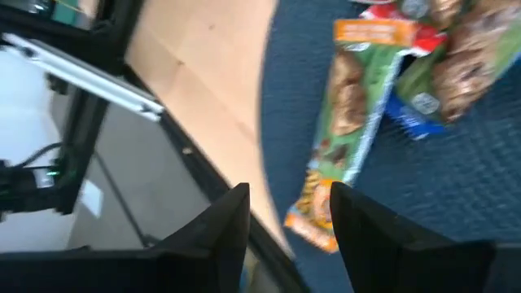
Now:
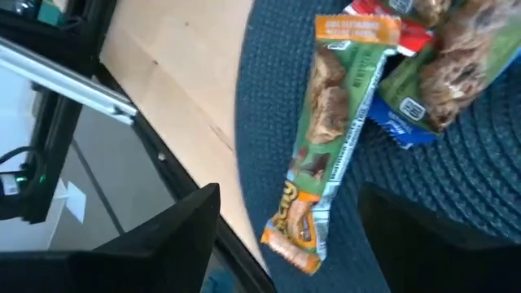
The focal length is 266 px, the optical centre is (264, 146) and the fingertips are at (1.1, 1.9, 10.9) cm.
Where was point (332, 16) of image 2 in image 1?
[351, 20]
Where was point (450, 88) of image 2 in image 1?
[460, 84]
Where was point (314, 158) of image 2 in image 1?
[336, 148]
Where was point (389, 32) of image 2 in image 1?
[404, 35]
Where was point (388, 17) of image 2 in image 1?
[404, 21]
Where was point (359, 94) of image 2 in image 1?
[376, 91]
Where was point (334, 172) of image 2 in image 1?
[354, 161]
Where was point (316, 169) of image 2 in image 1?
[337, 158]
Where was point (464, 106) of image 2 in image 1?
[472, 100]
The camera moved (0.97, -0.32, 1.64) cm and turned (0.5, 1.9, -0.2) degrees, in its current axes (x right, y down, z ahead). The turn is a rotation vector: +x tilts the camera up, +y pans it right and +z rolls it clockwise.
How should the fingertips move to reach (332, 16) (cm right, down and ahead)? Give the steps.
Same point in image 1: (351, 20)
Lens distortion: small
With the camera's turn undone = (351, 20) rotated by (-0.5, -1.9, 0.2) degrees = (341, 24)
Shift in x = 341 - 332 = 9 px, too small to triangulate
Estimated depth ≈ 12.8 cm
Right of the camera = (x - centre x) · depth / focal length = (332 - 264) · 12.8 / 266 = 3.3 cm
Down from the camera = (y - centre y) · depth / focal length = (16 - 146) · 12.8 / 266 = -6.3 cm
Offset = (right, down, depth) - fingertips = (3.3, -6.3, 12.8) - (1.1, 1.9, 10.9) = (2.2, -8.2, 1.9) cm
Is that point where the fingertips would close? no
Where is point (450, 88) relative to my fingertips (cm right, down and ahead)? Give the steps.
Same point in image 1: (460, 84)
Lens distortion: small
With the camera's turn undone = (460, 84) rotated by (-0.5, -1.9, 0.2) degrees = (447, 89)
Shift in x = 447 - 450 = -3 px, too small to triangulate
Estimated depth ≈ 10.2 cm
Right of the camera = (x - centre x) · depth / focal length = (450 - 264) · 10.2 / 266 = 7.1 cm
Down from the camera = (y - centre y) · depth / focal length = (88 - 146) · 10.2 / 266 = -2.2 cm
Offset = (right, down, depth) - fingertips = (7.1, -2.2, 10.2) - (1.1, 1.9, 10.9) = (6.0, -4.1, -0.7) cm
Is that point where the fingertips would close? no
